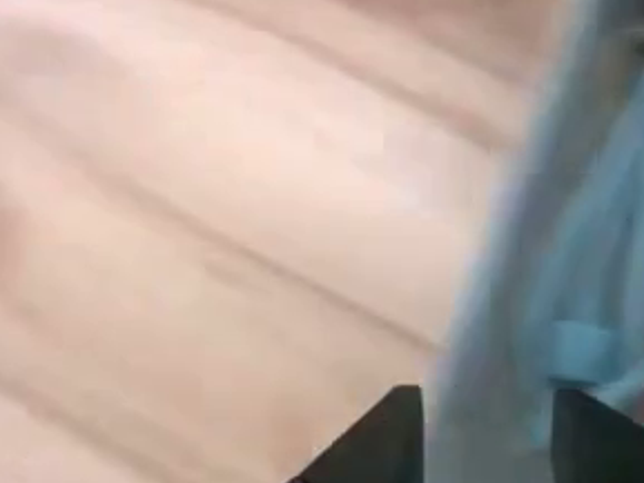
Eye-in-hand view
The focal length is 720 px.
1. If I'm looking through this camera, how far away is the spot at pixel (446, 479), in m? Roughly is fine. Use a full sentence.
The spot at pixel (446, 479) appears at a camera distance of 0.19 m.
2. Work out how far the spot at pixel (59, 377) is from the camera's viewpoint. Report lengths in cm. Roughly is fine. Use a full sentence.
The spot at pixel (59, 377) is at a depth of 22 cm.
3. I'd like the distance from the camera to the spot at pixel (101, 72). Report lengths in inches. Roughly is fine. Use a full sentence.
Seen from the camera, the spot at pixel (101, 72) lies at a depth of 9 in.
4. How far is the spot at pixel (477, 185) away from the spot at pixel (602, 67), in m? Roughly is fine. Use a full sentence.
The straight-line distance between the spot at pixel (477, 185) and the spot at pixel (602, 67) is 0.05 m.
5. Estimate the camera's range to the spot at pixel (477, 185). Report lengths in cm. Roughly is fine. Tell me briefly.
The depth of the spot at pixel (477, 185) is 20 cm.
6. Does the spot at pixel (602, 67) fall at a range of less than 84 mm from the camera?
No
